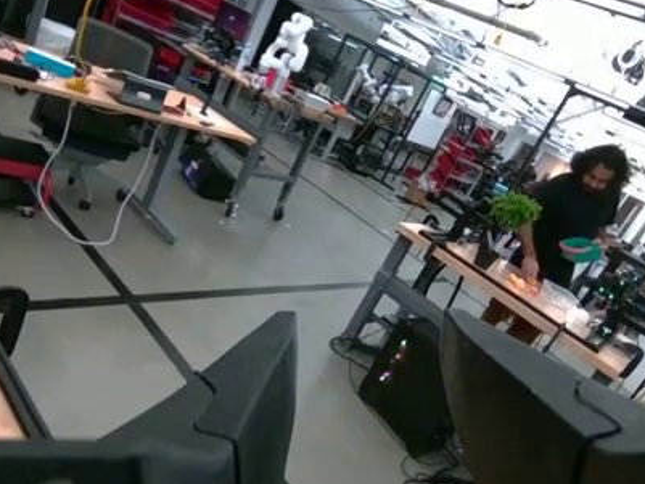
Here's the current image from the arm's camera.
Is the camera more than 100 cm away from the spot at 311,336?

Yes

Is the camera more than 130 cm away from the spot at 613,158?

Yes

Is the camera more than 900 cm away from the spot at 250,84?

No

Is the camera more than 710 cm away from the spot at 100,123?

No

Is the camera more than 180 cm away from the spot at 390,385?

Yes

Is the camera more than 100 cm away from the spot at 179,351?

Yes

